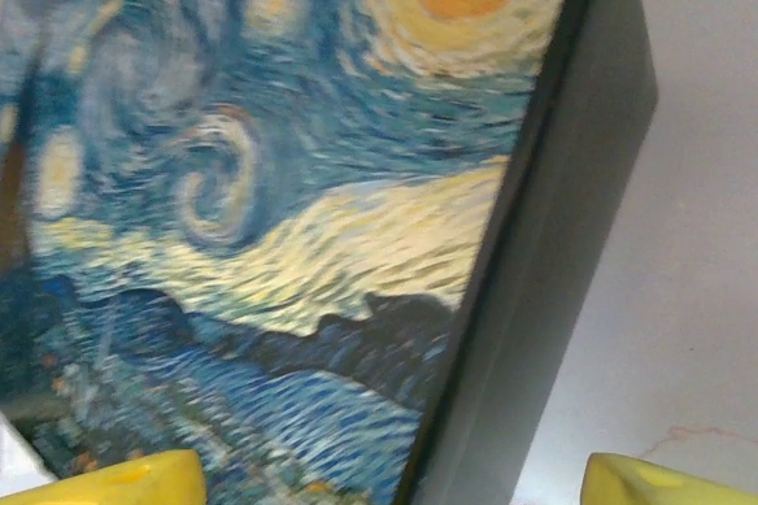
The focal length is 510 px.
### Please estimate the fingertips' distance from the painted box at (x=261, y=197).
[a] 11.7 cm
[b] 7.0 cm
b

